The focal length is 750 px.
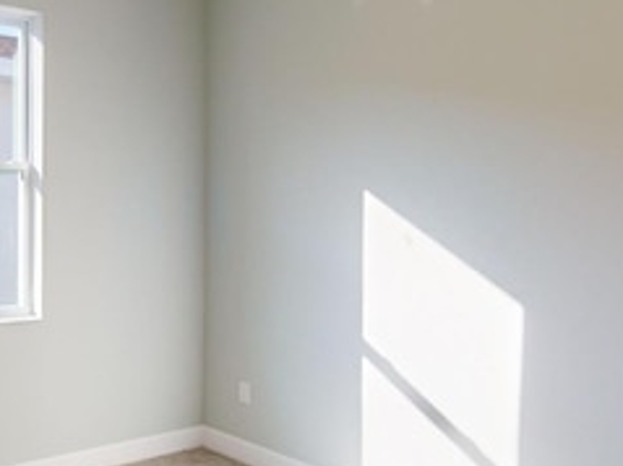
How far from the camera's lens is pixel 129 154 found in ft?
12.0

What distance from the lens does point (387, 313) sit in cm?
334

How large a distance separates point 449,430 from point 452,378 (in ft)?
0.68

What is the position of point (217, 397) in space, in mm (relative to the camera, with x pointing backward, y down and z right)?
(-4021, 884, -516)

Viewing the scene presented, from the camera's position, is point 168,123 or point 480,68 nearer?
point 480,68

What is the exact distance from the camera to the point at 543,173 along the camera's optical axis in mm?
2895

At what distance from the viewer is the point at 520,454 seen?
9.74 ft

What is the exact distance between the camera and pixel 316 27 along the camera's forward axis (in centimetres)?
354

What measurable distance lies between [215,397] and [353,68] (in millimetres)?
1848

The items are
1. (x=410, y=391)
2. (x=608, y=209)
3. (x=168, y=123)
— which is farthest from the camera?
(x=168, y=123)

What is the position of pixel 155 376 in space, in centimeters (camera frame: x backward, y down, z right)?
(-384, 75, -82)

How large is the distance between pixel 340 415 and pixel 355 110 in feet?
4.46

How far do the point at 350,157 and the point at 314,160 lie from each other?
202 mm

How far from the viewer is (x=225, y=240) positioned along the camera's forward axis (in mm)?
3959

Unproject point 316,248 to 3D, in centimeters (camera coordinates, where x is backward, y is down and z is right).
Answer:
(-357, 7, 0)

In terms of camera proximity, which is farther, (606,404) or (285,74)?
(285,74)

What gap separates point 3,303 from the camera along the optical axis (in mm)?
3293

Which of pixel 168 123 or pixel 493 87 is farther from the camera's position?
pixel 168 123

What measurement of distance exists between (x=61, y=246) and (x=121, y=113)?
739 millimetres

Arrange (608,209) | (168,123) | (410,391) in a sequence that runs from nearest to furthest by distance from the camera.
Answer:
1. (608,209)
2. (410,391)
3. (168,123)

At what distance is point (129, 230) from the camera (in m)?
3.68

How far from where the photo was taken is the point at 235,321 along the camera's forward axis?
393 cm

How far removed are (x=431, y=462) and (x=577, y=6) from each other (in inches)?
69.5
